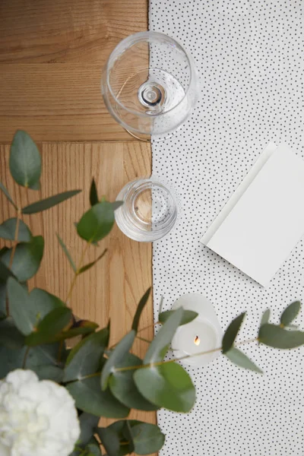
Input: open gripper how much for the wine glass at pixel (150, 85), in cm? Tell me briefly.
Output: Best guess: 11.0 cm.
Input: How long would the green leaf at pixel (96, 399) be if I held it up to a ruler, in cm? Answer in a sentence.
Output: I'd say 5.6 cm.
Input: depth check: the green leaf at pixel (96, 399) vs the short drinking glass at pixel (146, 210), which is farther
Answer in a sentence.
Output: The short drinking glass is more distant.
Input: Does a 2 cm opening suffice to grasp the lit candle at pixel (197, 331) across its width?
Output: No
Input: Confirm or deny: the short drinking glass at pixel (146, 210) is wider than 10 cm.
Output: No
